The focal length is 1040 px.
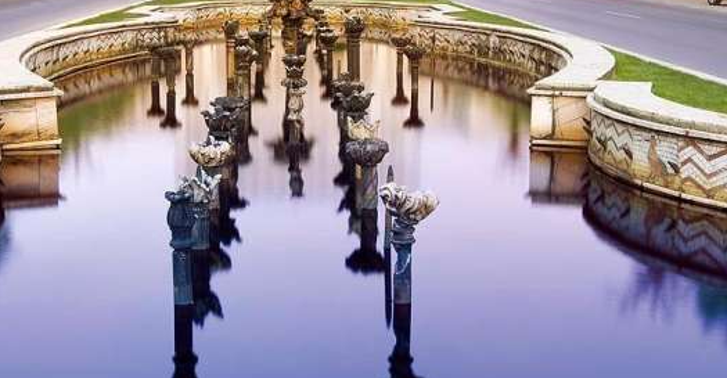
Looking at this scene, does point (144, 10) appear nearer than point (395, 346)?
No

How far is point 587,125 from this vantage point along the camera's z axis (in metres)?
13.2

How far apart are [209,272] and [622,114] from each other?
17.0ft

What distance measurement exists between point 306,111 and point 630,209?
7058 millimetres

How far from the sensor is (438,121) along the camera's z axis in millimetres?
16006

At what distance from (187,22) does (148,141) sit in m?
13.1

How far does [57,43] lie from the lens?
1962 cm

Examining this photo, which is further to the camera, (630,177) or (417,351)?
(630,177)

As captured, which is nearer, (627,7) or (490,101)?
(490,101)

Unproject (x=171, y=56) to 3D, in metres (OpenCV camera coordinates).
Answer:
(-3.24, -2.23, 17.19)

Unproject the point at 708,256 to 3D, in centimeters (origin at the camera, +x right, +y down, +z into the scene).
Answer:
(303, 58, 943)

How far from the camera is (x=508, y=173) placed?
41.4 ft

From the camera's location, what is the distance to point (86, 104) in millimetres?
17246

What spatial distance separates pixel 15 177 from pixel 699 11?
24.7 meters

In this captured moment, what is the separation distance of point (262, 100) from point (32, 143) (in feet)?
18.2

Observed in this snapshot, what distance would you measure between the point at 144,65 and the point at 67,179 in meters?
10.7

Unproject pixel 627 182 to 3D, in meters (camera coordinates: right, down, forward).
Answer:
(2.89, -0.09, 11.58)

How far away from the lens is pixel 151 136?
14729mm

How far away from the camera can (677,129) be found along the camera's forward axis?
10.7 metres

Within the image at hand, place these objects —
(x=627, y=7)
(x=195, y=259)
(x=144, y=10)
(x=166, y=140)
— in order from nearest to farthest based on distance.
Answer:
(x=195, y=259) → (x=166, y=140) → (x=144, y=10) → (x=627, y=7)

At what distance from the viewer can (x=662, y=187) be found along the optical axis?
11.1 m

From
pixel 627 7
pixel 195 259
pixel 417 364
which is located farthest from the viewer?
pixel 627 7

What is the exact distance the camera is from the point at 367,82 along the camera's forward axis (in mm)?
19821
